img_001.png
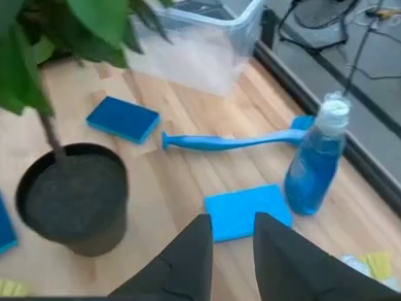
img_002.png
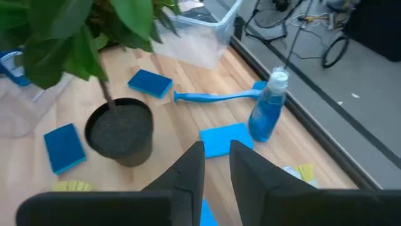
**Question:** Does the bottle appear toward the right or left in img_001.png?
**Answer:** right

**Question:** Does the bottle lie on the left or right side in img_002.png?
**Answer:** right

